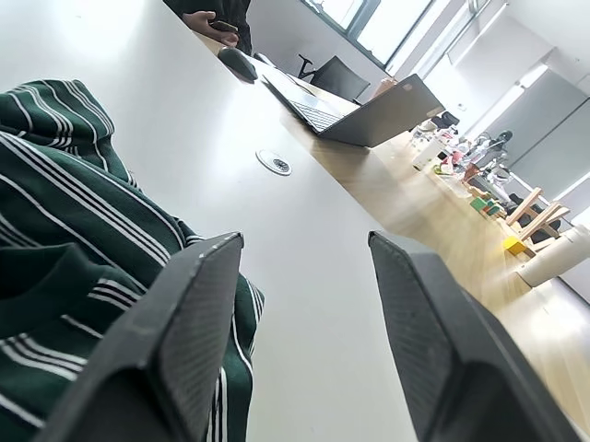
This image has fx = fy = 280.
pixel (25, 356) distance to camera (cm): 10.7
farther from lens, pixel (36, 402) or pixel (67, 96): pixel (67, 96)
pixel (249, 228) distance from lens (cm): 27.4
